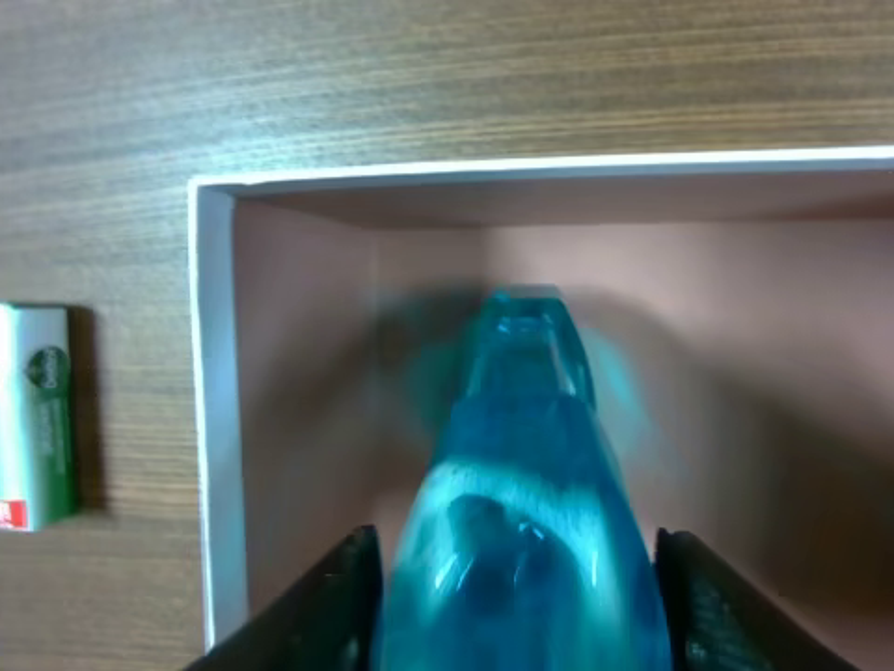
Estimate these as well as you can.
If the gripper stays where it is, which is farther from its fingertips, the box near (x=852, y=306) or the green packet?
(A) the green packet
(B) the box
A
Is the box near (x=852, y=306) down or up from the bottle as it appears in the image?
(A) up
(B) down
A
Toward the bottle: must the box near (x=852, y=306) shift left or right in the frame?
(A) right
(B) left
B
Does moving the bottle to where the box near (x=852, y=306) is mean moving it farther from the camera or closer to the camera?
(A) closer
(B) farther
B
